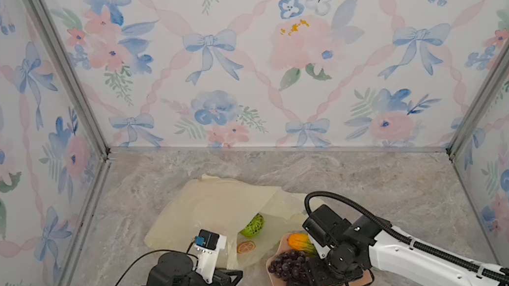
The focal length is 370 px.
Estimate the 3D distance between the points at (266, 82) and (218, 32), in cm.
20.4
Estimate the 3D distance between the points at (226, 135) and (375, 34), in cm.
55.3
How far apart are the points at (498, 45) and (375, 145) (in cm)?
44.6
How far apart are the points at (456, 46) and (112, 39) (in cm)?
93.5
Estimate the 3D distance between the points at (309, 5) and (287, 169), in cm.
48.8
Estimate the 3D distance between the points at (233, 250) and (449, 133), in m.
0.90
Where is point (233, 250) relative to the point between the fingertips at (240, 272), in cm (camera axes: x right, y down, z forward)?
-1.6, -4.4, 0.6
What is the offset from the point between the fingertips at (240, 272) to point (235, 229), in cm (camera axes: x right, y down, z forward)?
-1.4, -8.4, 4.0
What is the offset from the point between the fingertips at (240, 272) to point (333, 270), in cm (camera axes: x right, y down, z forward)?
18.7, -1.1, -3.1
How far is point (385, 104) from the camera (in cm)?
115.2
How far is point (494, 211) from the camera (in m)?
1.09
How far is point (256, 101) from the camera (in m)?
1.14
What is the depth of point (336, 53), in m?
1.02
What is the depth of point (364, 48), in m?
1.01
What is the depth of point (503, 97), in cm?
105.7
